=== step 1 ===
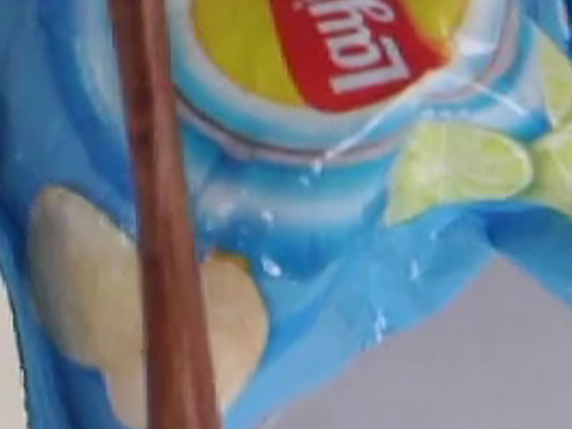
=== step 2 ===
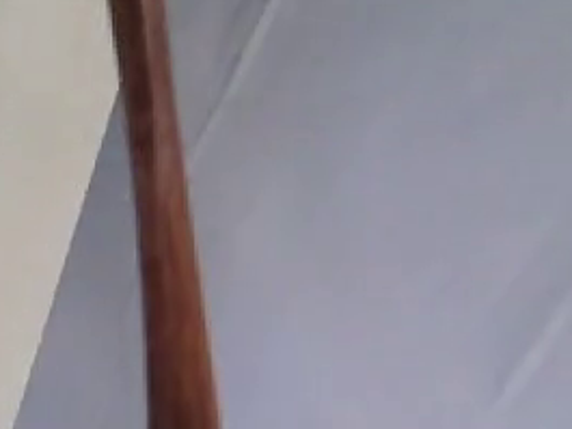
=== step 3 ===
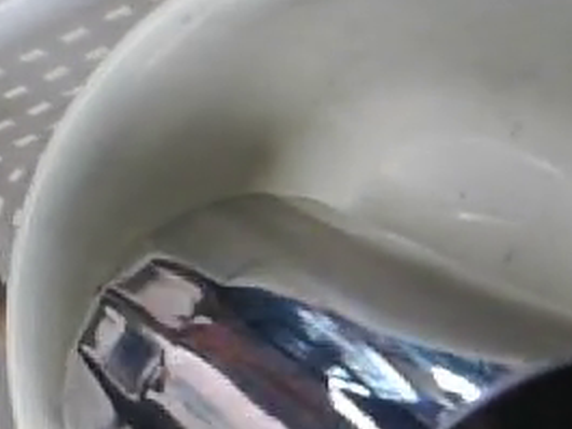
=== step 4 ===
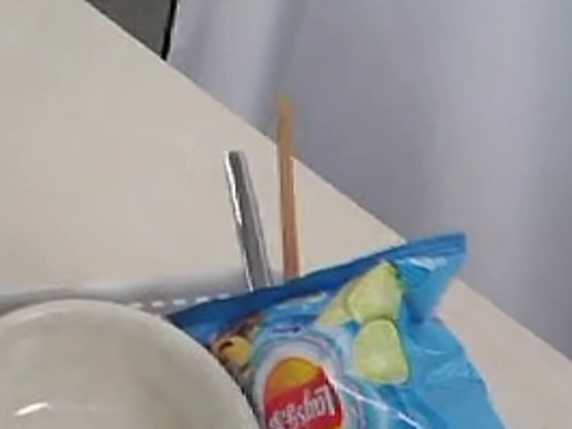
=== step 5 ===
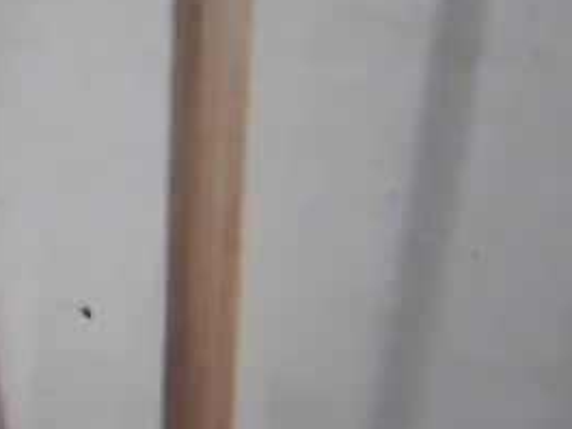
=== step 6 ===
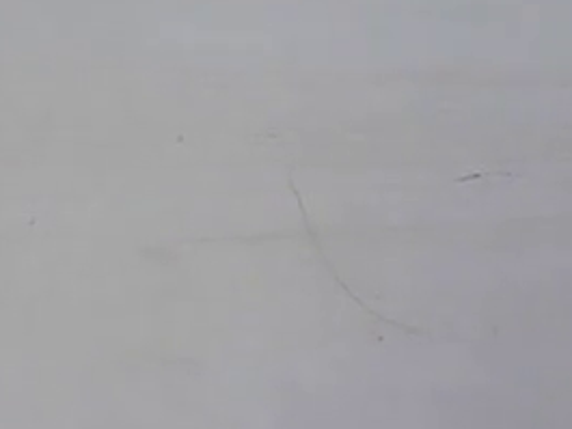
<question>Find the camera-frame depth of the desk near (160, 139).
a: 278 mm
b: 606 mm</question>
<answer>a: 278 mm</answer>
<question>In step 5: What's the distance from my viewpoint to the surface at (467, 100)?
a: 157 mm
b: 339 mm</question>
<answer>a: 157 mm</answer>
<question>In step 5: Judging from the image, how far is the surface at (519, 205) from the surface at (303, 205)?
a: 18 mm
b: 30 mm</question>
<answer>b: 30 mm</answer>
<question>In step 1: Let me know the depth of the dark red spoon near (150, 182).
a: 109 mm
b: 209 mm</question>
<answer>a: 109 mm</answer>
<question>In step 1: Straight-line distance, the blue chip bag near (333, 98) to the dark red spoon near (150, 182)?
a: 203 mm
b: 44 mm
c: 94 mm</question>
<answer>b: 44 mm</answer>
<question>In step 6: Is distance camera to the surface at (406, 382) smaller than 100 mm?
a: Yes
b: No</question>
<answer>b: No</answer>
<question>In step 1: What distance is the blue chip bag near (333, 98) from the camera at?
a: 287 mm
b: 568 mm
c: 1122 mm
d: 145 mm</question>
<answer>d: 145 mm</answer>
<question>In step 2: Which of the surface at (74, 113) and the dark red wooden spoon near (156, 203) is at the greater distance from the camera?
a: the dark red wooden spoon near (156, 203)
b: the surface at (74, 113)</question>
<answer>b: the surface at (74, 113)</answer>
